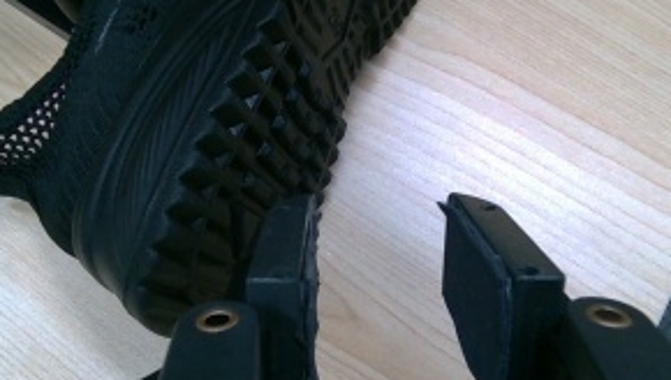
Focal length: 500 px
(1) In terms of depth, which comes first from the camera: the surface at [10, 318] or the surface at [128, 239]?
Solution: surface at [128, 239]
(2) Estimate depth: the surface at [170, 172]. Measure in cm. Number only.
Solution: 12.8
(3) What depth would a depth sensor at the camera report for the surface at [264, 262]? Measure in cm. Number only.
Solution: 7.9
